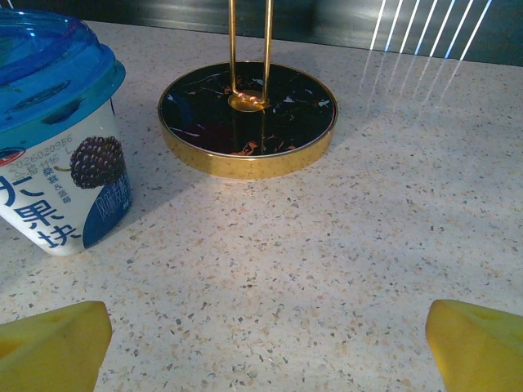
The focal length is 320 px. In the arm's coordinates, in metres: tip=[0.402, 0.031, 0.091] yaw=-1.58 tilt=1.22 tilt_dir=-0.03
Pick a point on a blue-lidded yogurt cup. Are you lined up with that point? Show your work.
Blue-lidded yogurt cup: pixel (57, 139)
Spot straight below the gripper: (259, 387)
Error right in the picture ≈ -0.092 m
Error up in the picture ≈ 0.075 m
Picture right, in the arm's axes = (cos(yaw), sin(yaw)) = (cos(-1.58), sin(-1.58)) = (-0.009, -1.000)
Picture up, in the arm's axes = (-sin(yaw), cos(yaw)) = (1.000, -0.009)
Move = error right × picture right + error up × picture up = -0.092 × (-0.009, -1.000) + 0.075 × (1.000, -0.009) = (0.076, 0.091) m
Goal = tip + move = (0.402, 0.031) + (0.076, 0.091) = (0.478, 0.122) m
Length of the move = √(0.076² + 0.091²) = 0.119 m
Lined up (within 0.02 m)? 0.119 ≥ 0.02, so no
